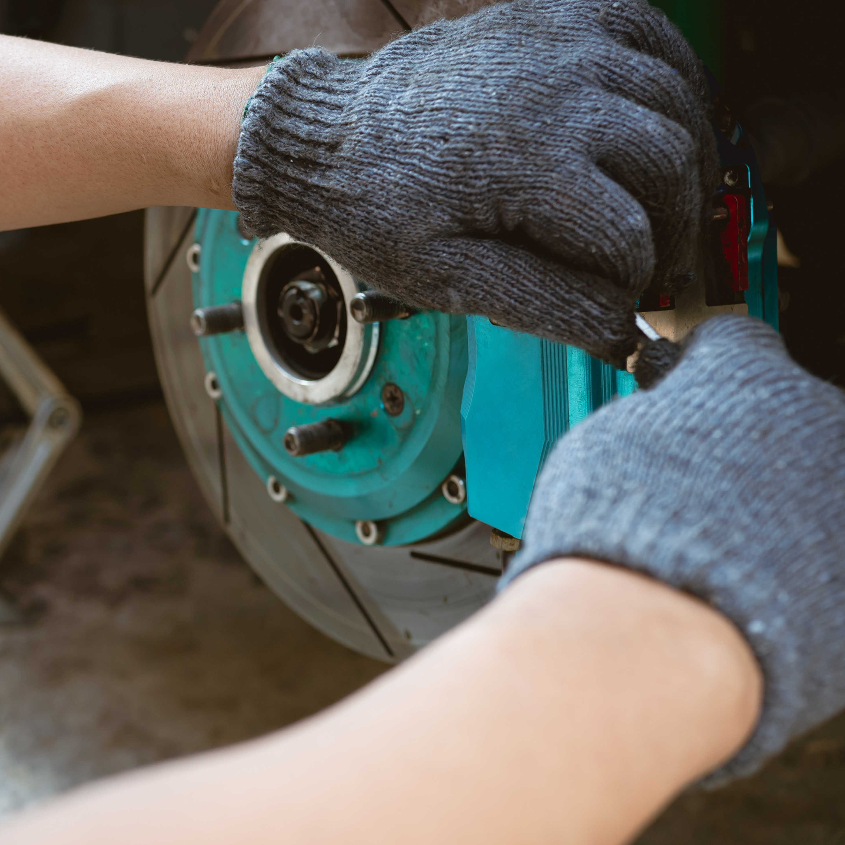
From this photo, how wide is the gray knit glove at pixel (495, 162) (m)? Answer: 0.114 metres.
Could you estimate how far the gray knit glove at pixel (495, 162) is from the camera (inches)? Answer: 23.0 inches.
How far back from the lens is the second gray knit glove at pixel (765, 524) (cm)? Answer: 45.5 centimetres.
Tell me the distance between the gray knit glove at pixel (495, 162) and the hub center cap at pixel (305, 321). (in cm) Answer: 19.3 centimetres.
